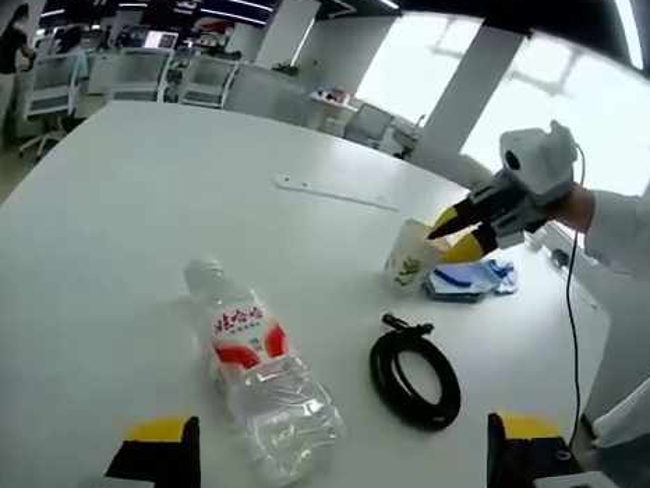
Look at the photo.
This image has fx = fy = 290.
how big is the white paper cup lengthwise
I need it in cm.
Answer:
8.1 centimeters.
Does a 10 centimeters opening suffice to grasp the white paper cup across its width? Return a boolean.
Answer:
True
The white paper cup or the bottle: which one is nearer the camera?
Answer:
The bottle.
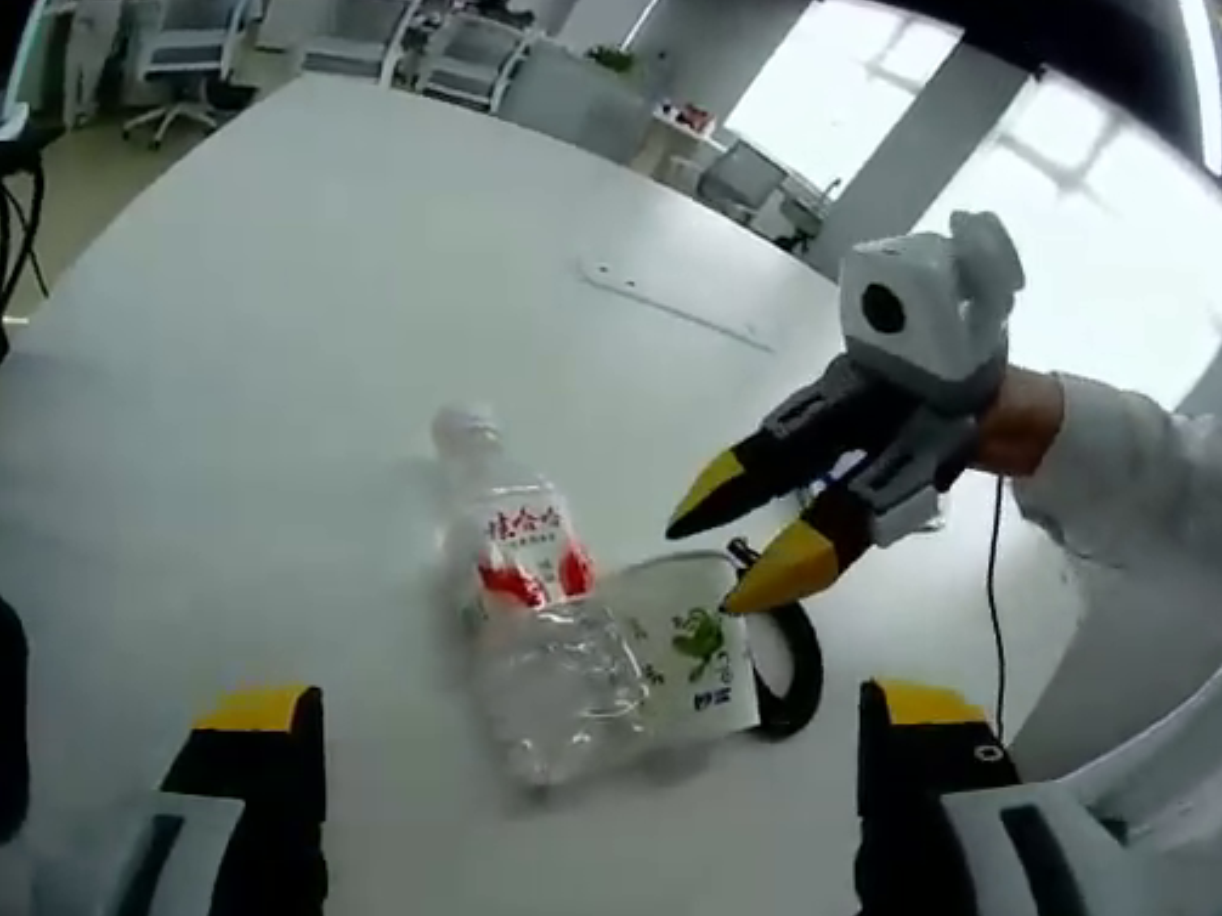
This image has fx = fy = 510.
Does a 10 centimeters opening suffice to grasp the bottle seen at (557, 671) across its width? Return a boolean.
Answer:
True
